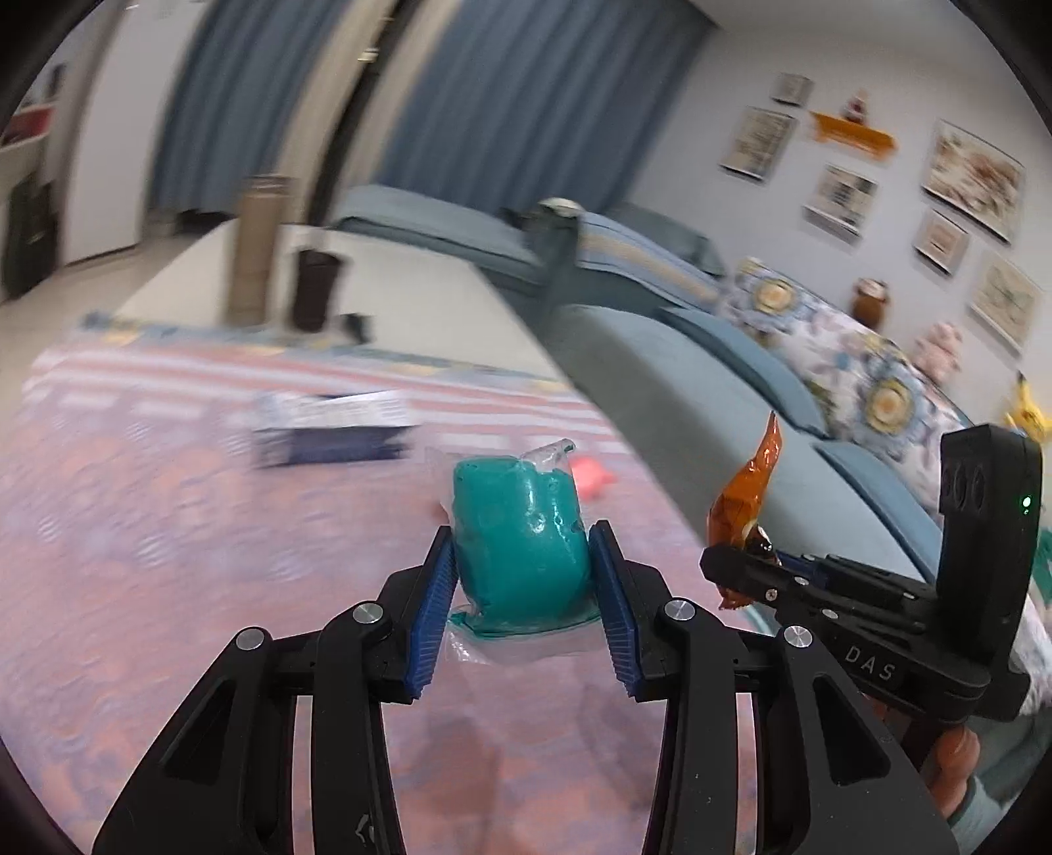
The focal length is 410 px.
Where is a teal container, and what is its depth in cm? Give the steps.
Pixel: (520, 541)
Opposite edges: (455, 546), (587, 546)
Span in pixels = 587 - 455 = 132 px
Actual span ≈ 3.7 cm
Distance = focal length * actual span / span in pixels = 410 * 3.7 / 132 = 11.5 cm
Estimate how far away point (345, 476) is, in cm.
29.5
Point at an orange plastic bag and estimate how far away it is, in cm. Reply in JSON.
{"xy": [736, 509], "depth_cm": 16.3}
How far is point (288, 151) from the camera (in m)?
1.37
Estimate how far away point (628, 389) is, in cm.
94.4
